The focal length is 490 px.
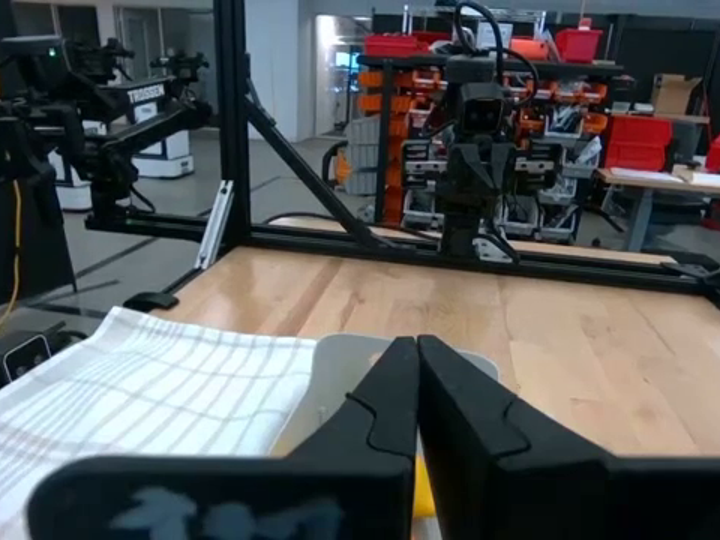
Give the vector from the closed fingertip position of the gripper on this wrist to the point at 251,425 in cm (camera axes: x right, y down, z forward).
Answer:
(-9.5, 9.9, 25.9)

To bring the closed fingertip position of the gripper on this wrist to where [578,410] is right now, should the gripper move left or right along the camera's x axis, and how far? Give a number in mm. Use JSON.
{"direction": "right", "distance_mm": 187}

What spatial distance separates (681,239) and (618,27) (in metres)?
1.83

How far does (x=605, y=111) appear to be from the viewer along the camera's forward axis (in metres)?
2.08

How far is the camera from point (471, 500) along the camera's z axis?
6.5 centimetres

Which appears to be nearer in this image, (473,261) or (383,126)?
(473,261)

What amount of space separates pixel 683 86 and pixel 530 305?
3735 millimetres

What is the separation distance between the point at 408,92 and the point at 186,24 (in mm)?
2974

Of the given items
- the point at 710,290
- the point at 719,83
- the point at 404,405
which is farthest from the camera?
the point at 719,83

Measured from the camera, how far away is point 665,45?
3.74m

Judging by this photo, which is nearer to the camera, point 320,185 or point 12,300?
point 320,185

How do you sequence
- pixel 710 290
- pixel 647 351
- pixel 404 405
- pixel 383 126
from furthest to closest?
pixel 383 126, pixel 710 290, pixel 647 351, pixel 404 405

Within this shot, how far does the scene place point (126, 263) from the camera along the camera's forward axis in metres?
2.80

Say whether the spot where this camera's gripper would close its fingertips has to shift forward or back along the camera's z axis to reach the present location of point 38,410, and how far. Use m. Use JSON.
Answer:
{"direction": "forward", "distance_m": 0.258}

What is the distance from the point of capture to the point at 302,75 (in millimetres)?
4988

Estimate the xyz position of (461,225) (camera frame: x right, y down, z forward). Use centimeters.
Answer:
(15.4, -6.7, 73.4)

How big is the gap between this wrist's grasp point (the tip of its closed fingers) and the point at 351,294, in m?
0.54

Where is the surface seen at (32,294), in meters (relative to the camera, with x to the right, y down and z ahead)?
(-1.559, 0.118, 2.303)

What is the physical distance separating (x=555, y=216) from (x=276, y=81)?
366.0cm

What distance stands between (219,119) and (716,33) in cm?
439.5

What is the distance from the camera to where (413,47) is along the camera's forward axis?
2.43m

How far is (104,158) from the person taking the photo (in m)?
0.77

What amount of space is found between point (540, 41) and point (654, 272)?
1.69 metres

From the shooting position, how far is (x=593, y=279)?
727mm

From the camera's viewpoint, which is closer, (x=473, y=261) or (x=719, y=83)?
(x=473, y=261)

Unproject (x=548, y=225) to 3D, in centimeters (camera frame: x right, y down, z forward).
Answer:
(88.4, -20.8, 225.2)

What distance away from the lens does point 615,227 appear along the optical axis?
10.920ft
